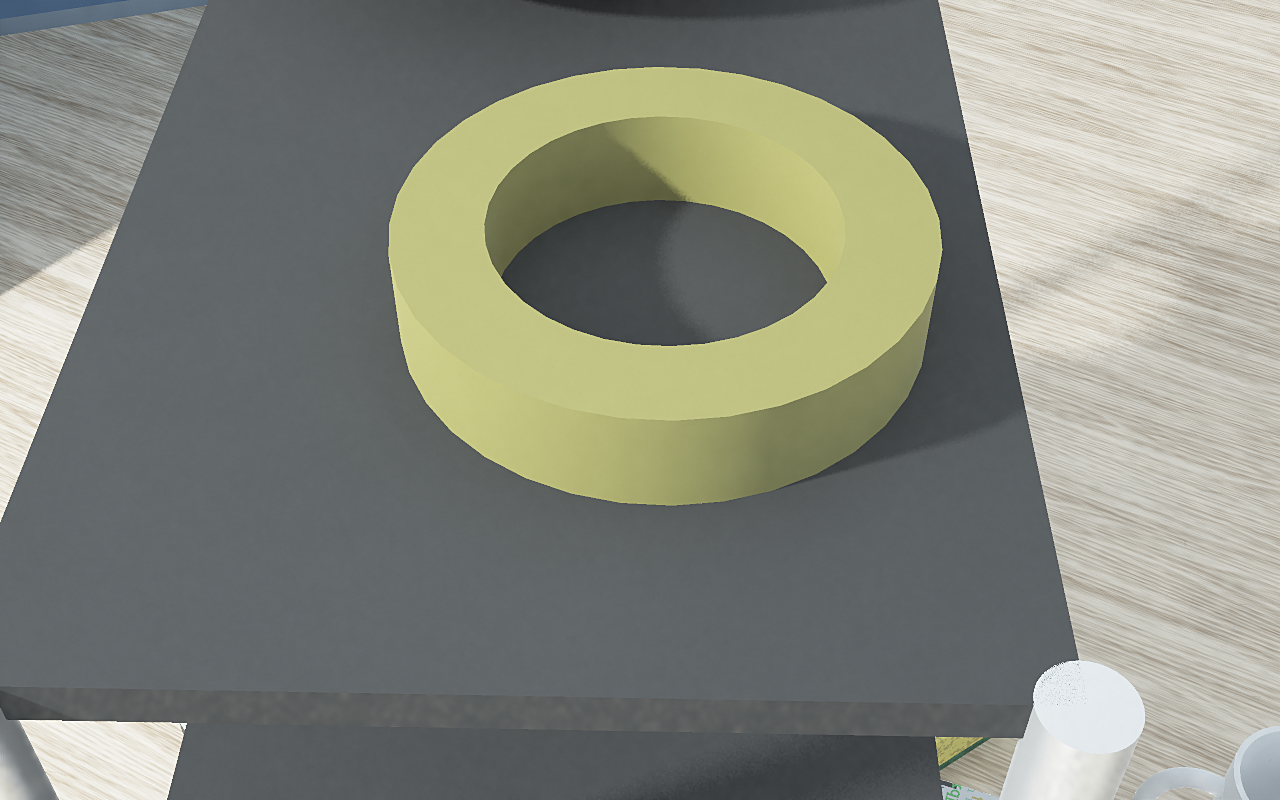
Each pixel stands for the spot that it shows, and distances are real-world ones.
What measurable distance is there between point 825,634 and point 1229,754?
0.694 m

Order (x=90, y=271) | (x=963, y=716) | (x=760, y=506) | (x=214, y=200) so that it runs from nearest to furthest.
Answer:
(x=963, y=716) → (x=760, y=506) → (x=214, y=200) → (x=90, y=271)

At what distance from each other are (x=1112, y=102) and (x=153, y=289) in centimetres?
113.7

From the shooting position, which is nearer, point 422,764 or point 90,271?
point 422,764

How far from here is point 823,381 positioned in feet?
0.973

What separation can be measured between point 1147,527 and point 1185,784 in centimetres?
26.4

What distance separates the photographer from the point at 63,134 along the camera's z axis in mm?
1303

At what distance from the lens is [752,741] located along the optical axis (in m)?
0.423

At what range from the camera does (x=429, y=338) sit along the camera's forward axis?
307mm

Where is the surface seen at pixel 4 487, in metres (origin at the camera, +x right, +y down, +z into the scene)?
(-0.418, 0.058, 1.029)

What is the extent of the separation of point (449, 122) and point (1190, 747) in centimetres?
67.1

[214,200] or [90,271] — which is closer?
[214,200]

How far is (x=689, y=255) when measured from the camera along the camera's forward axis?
1.179 ft

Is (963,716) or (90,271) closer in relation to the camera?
(963,716)

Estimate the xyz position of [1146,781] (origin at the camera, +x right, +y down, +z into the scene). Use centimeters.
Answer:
(25.6, 19.3, 79.0)

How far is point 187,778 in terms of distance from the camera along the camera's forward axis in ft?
1.359

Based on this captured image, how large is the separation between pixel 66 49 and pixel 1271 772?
113.8cm

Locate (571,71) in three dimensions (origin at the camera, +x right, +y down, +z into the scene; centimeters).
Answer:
(-1.8, -8.6, 41.2)

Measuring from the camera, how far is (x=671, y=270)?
1.167 ft

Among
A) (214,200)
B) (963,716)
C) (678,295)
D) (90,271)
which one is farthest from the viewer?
(90,271)

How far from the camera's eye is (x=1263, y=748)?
782 millimetres

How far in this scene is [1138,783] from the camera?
0.877 meters

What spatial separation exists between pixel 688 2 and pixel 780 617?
0.212 m
